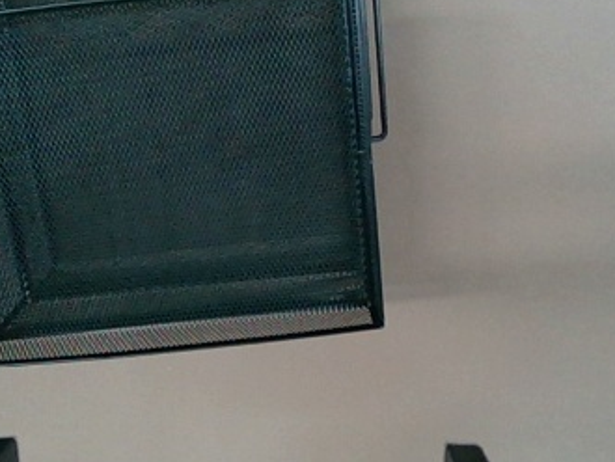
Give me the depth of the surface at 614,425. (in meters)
Depth: 0.624 m.

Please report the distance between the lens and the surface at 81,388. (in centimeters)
Maybe 59.8 cm.

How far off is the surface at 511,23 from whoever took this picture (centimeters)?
52.1 cm.

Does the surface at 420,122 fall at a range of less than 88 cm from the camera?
Yep

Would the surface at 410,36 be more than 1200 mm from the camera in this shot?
Nope

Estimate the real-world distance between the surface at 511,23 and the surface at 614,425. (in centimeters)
They're about 35.0 cm apart.

